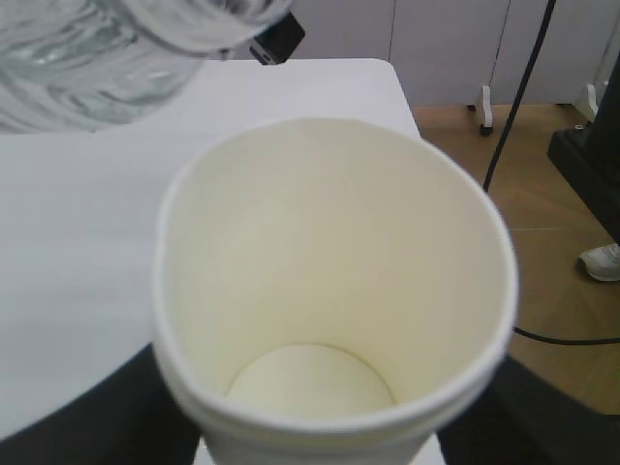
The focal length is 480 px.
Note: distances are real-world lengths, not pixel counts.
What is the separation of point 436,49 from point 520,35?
336 millimetres

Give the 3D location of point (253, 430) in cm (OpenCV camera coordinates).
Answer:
(-0.7, 2.8, 6.3)

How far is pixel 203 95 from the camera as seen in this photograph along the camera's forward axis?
54.5 centimetres

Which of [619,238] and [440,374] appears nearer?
[440,374]

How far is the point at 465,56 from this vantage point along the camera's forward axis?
6.266 feet

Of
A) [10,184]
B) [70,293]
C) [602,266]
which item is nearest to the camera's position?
[70,293]

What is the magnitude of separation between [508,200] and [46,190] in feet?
5.206

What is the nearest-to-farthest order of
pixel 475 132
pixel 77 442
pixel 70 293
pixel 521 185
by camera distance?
pixel 77 442 < pixel 70 293 < pixel 521 185 < pixel 475 132

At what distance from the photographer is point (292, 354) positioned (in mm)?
144

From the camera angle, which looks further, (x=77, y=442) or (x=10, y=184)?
(x=10, y=184)

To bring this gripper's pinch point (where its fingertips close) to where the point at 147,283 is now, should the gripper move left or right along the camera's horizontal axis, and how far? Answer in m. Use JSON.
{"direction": "left", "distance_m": 0.112}

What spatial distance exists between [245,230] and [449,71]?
6.595 ft

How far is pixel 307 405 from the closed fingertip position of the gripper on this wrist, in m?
0.025

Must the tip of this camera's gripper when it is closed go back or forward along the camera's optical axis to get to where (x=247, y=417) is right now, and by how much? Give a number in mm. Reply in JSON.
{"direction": "back", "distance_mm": 58}

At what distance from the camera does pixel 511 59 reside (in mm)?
1949

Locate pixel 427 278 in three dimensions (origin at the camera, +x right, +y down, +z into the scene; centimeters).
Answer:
(2.7, 1.4, 11.0)

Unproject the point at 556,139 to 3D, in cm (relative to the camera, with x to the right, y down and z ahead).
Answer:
(21.0, -6.6, 40.9)

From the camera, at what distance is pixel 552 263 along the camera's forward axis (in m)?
1.453

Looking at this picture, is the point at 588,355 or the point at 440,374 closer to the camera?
the point at 440,374

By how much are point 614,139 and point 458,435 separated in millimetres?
334

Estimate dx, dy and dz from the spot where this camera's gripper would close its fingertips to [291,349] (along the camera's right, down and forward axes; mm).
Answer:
(-8, 9, 25)

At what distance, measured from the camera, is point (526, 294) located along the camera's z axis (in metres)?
1.361

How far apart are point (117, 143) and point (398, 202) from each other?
0.414 metres

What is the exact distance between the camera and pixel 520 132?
6.716 ft

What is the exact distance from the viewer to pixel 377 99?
0.537 m

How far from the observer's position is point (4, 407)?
0.255 meters

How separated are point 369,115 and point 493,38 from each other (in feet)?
5.330
